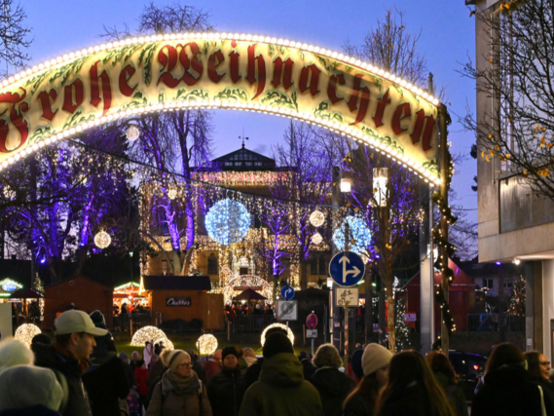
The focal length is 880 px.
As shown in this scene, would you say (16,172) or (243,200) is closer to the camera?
(16,172)

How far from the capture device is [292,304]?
22.6 m

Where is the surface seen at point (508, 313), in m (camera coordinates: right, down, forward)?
(14.36, 6.52, 54.92)

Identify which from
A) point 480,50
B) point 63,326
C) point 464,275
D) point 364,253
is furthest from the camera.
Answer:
point 464,275

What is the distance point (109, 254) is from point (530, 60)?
53131 millimetres

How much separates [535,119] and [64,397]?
31.9ft

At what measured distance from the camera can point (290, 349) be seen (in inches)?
278

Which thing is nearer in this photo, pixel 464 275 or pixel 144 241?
pixel 464 275

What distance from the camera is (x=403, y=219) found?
3078 cm

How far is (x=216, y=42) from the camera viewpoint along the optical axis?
11.6 meters

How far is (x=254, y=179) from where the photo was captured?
68.3 m

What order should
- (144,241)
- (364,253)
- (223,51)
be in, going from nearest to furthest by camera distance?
(223,51) → (364,253) → (144,241)

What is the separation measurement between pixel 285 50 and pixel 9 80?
142 inches

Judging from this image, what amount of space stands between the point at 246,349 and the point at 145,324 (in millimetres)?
28547

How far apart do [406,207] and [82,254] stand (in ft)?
89.2

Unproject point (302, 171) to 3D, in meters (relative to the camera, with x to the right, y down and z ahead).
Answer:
(1.65, -2.35, 57.56)

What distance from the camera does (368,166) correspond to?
30.9 metres

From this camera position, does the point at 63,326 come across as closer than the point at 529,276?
Yes

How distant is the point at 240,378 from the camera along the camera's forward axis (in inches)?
430

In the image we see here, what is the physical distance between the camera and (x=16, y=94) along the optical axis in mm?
11407

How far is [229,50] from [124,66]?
140 centimetres

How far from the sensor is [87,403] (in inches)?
219

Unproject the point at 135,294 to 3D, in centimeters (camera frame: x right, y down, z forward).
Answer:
(-858, 527, 5354)
